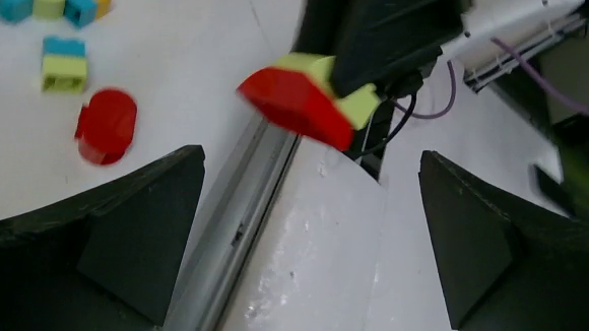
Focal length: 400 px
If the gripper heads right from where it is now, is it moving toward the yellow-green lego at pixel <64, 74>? No.
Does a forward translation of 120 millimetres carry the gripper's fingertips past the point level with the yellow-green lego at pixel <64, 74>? No.
